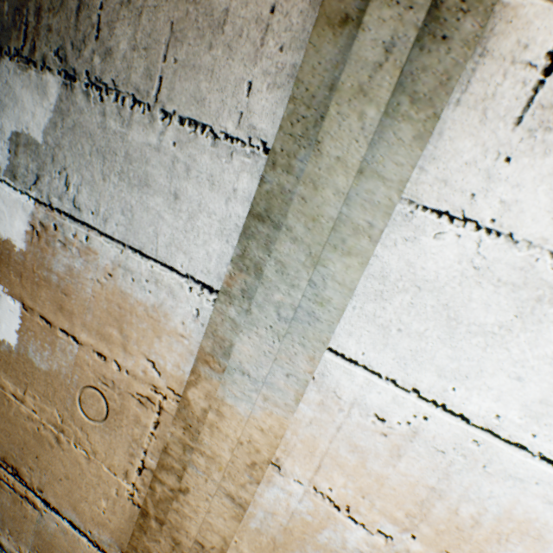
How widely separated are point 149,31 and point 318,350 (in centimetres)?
79

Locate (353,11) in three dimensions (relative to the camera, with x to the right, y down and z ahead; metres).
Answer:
(0.13, -0.44, 0.46)

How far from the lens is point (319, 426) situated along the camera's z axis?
0.63m

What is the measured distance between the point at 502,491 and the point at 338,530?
0.36 meters

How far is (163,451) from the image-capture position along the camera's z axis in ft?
2.36

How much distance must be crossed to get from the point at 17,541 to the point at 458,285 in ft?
5.62

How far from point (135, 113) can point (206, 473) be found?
869mm

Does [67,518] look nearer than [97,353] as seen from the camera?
No

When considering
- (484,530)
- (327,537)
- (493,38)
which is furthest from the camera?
(327,537)

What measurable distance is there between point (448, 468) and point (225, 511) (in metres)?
0.53

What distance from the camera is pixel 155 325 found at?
0.72 m

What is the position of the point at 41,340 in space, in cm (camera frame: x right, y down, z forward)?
(-73, 20, 85)

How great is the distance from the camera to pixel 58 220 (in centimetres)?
77

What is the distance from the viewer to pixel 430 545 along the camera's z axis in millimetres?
588

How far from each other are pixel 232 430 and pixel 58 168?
0.81 metres

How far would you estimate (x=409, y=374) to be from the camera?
55cm

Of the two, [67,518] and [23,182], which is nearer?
[23,182]

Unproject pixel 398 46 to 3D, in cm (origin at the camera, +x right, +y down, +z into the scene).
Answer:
(19, -36, 43)

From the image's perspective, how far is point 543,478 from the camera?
0.51 metres

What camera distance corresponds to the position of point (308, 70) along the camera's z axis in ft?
1.63

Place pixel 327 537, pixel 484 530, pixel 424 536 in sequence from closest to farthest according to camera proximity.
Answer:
pixel 484 530 → pixel 424 536 → pixel 327 537

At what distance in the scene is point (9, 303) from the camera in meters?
0.87
